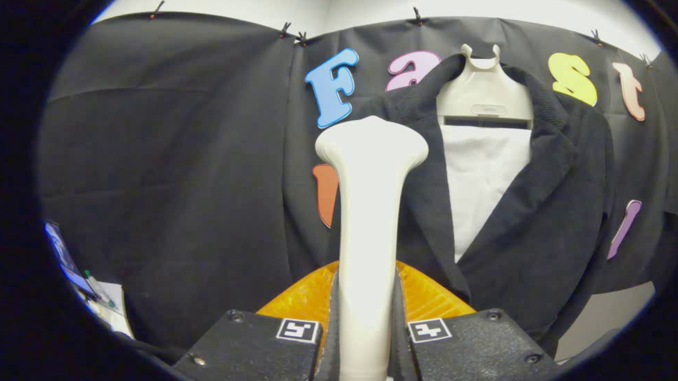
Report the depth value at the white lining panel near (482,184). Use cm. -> 22.9 cm
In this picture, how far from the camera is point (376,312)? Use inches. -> 3.6 in
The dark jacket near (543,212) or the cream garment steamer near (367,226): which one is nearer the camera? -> The cream garment steamer
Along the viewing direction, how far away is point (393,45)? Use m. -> 0.706 m
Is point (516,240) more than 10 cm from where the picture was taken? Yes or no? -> Yes
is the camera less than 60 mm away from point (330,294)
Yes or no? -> No
